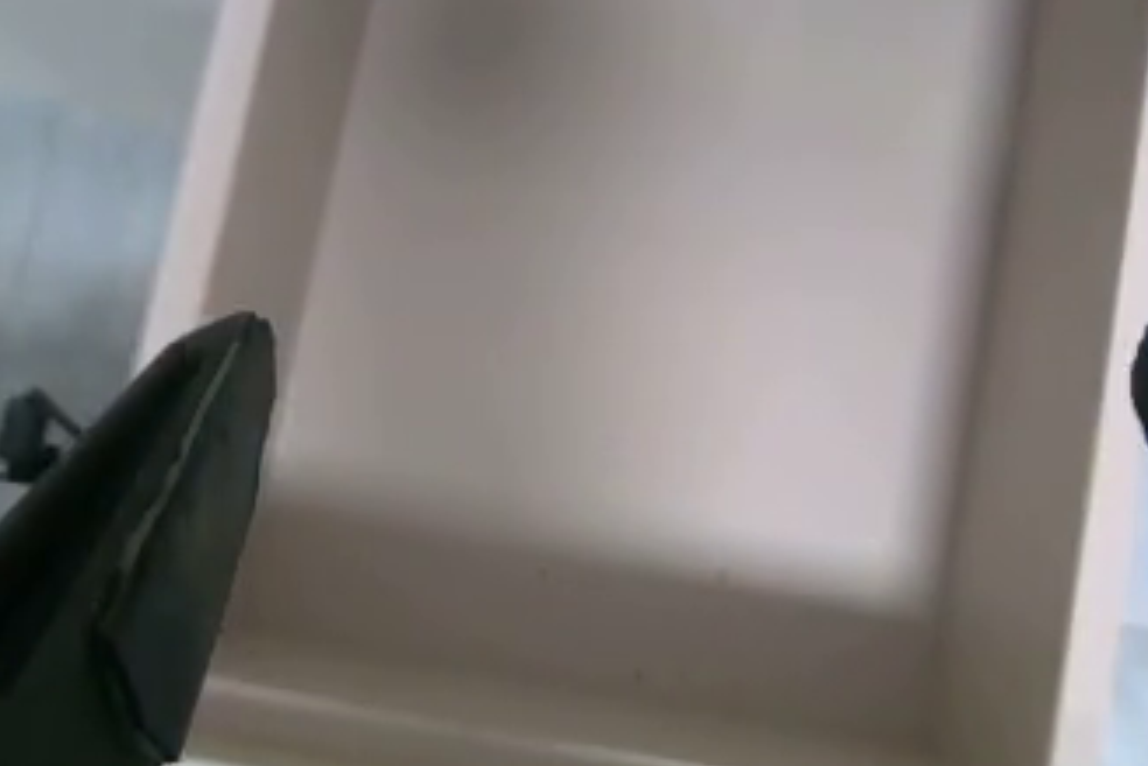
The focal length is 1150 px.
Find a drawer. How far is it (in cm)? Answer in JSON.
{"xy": [677, 194], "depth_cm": 54.8}
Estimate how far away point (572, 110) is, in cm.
54.5
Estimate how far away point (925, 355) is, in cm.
54.9
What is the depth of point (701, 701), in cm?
53.3
